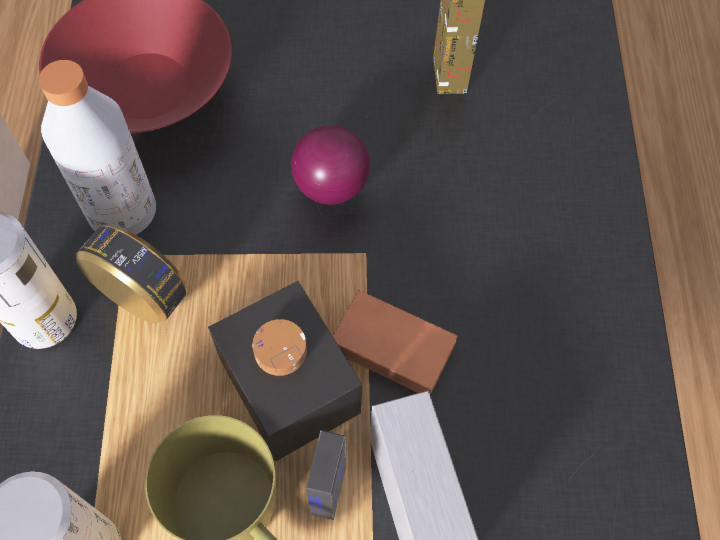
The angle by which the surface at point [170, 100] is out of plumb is 90°.
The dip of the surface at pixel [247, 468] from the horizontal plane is 0°.
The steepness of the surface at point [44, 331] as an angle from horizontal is 90°.
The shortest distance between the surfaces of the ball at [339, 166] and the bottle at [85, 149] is 12.1 cm.
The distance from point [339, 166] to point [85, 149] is 19.8 cm.
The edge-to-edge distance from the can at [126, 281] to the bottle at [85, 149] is 2.1 cm.
